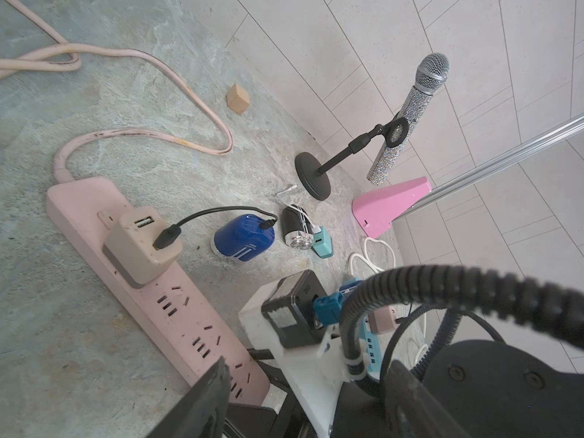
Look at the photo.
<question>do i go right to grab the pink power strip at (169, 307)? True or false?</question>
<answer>False.</answer>
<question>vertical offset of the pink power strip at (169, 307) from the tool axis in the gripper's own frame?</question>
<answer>Down 2.6 inches.</answer>
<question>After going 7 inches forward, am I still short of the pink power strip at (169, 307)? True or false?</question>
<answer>False.</answer>
